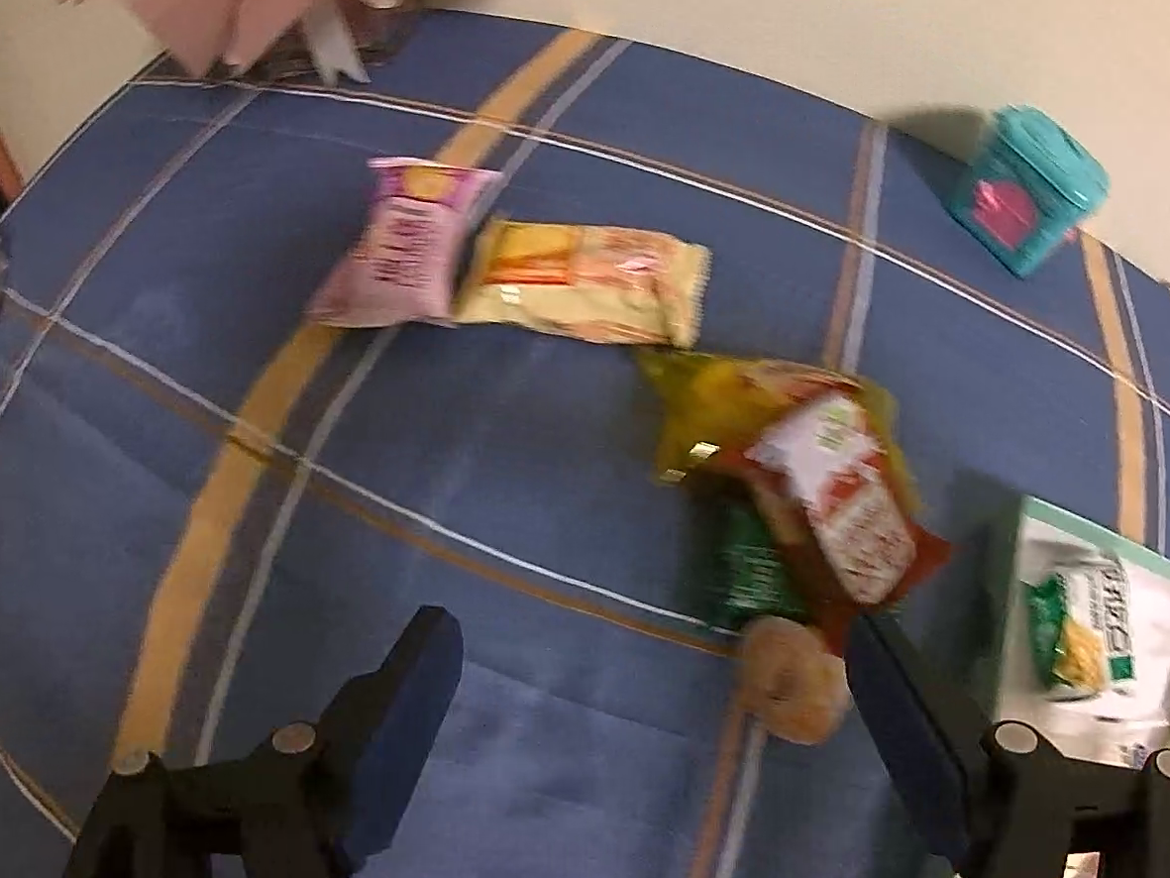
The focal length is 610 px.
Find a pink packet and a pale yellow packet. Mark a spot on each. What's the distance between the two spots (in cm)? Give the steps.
Pink packet: pixel (395, 277), depth ≈ 22.8 cm
Pale yellow packet: pixel (555, 277), depth ≈ 23.2 cm
Gap across the image ≈ 6.7 cm
Depth gap = 23.2 - 22.8 = 0.4 cm
Total distance = sqrt(gap across the image^2 + depth gap^2) = sqrt(6.7^2 + 0.4^2) = 6.7 cm
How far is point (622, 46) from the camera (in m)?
0.38
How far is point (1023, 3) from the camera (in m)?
0.26
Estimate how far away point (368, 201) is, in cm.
28.1
